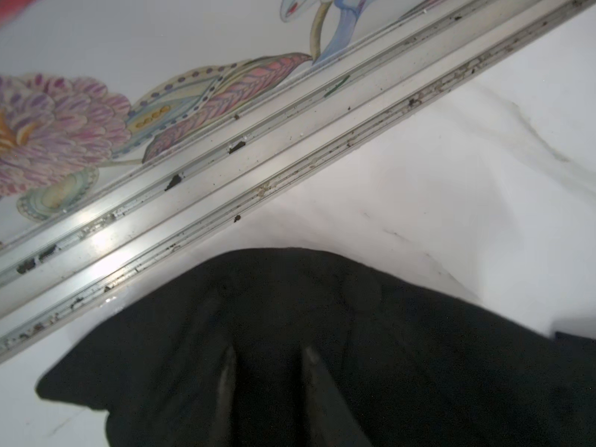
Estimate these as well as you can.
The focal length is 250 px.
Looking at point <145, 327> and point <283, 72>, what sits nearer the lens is point <145, 327>.
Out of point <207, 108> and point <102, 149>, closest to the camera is point <102, 149>.
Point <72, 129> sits 0.101 metres from the camera.
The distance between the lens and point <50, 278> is 0.159 metres.
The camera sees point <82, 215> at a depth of 0.162 metres.
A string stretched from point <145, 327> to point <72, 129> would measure 0.090 metres.
